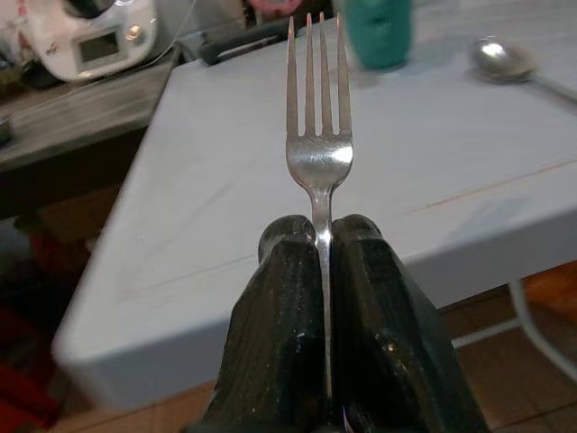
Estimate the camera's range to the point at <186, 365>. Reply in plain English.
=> The estimated depth of the point at <186, 365> from the camera is 167 millimetres.
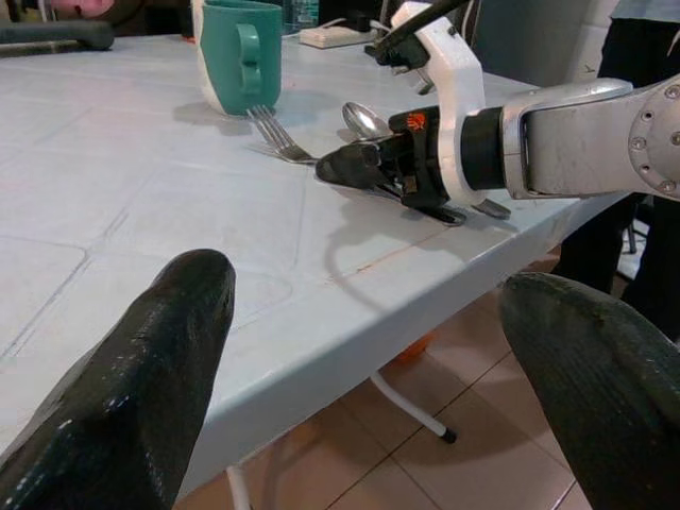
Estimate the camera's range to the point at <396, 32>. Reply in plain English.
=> The estimated depth of the point at <396, 32> from the camera is 225 millimetres.
